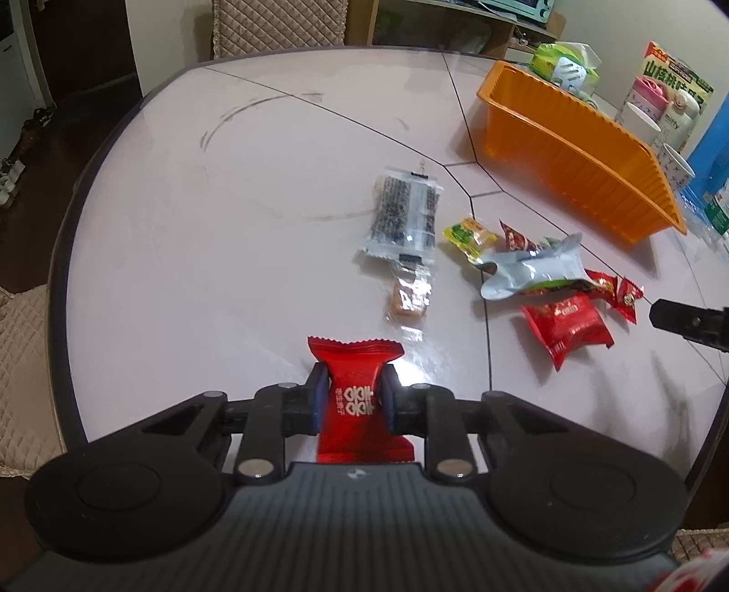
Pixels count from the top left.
Input: Tell me the distance from the viewpoint to point [363, 530]. Reply in plain English.
Output: Close to 4.4cm.
Input: What's nearer the camera in this picture, point [161, 166] or point [574, 289]? Reply in plain English.
Output: It looks like point [574, 289] is nearer.
Input: How far away does point [555, 226] sit from the point where this was shot? Reply in plain English.
Output: I'd say 28.5cm.
